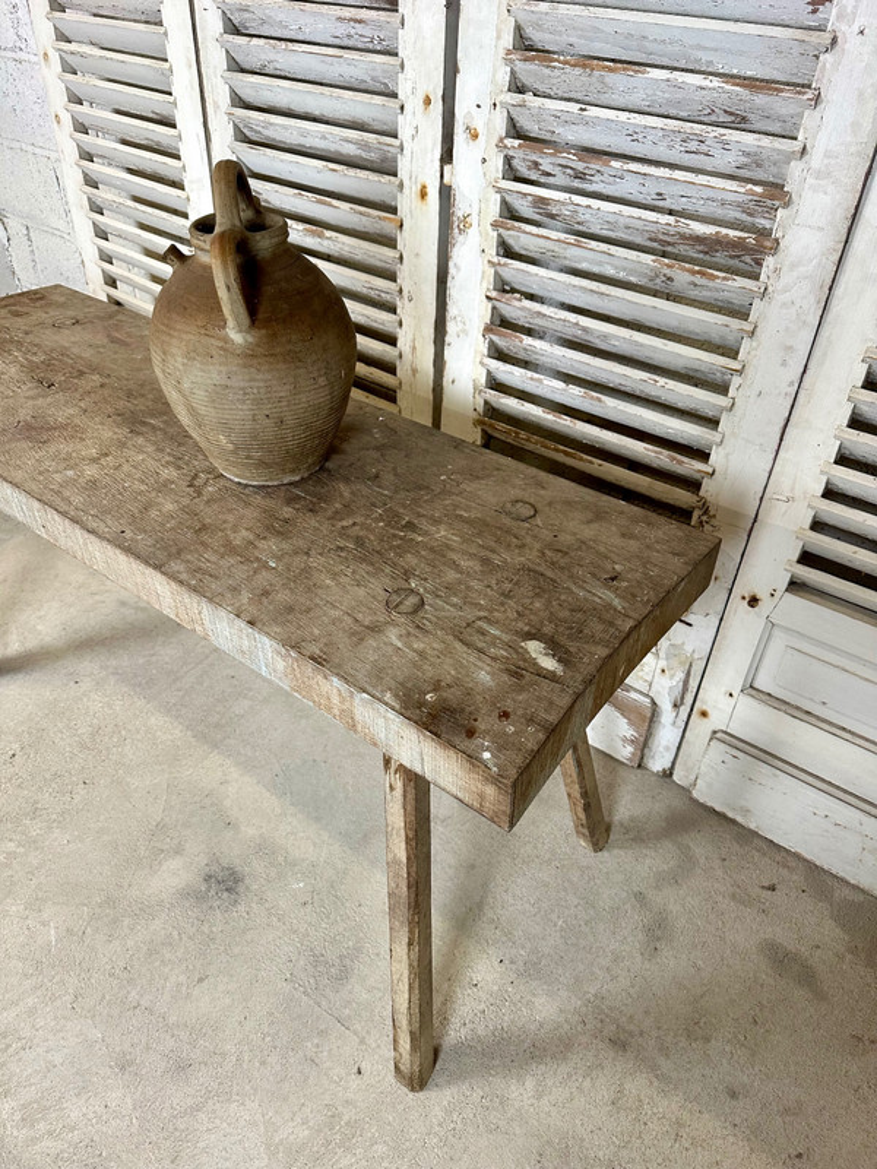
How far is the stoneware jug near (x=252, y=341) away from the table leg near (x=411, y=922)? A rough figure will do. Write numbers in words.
sixty-nine centimetres
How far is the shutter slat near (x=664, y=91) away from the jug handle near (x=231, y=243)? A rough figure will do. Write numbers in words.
fifty-three centimetres
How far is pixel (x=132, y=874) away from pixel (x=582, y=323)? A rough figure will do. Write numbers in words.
one hundred centimetres
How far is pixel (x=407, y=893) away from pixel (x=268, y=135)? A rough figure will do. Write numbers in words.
one hundred fifteen centimetres
